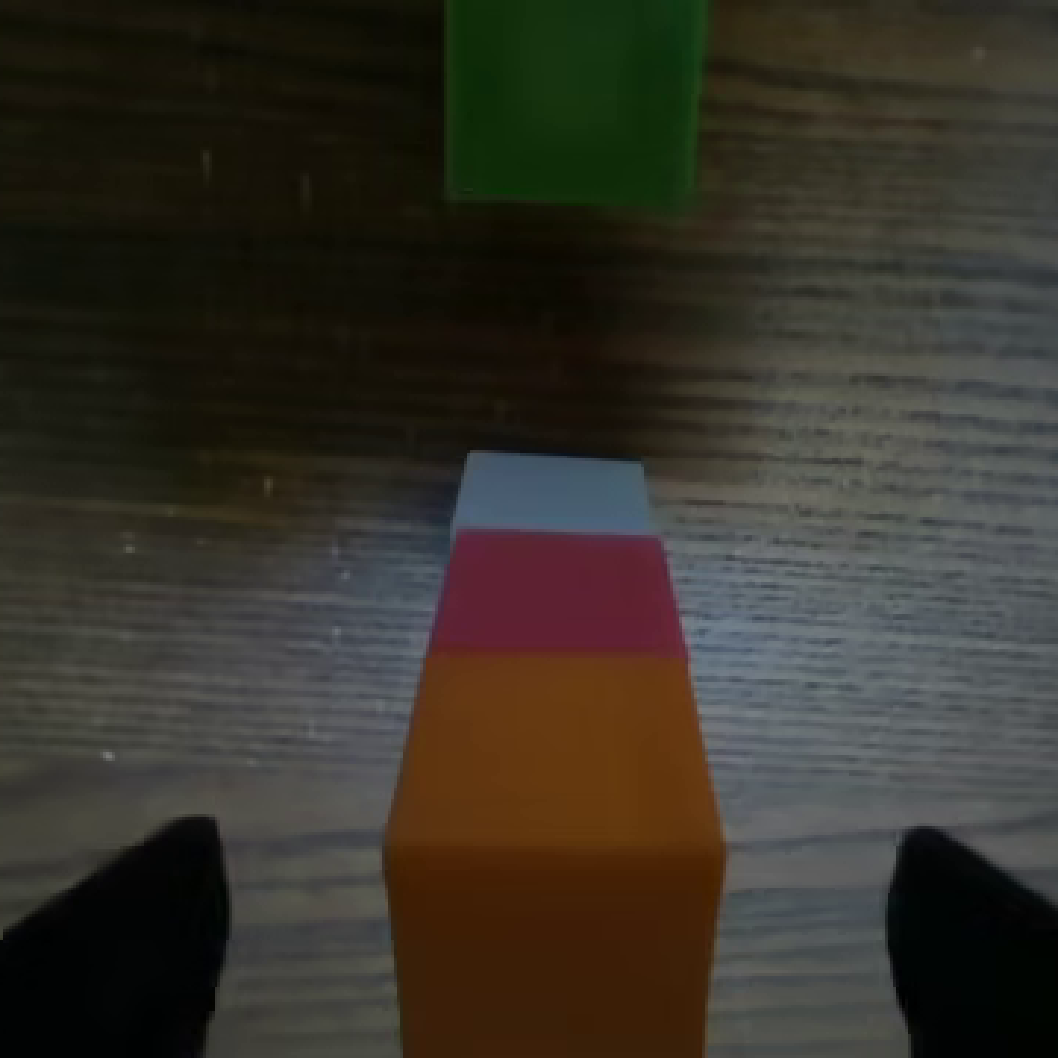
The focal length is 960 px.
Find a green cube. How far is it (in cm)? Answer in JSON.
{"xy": [577, 72], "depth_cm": 9.3}
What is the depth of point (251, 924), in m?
0.179
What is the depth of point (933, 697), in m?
0.156
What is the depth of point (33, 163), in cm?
12.3
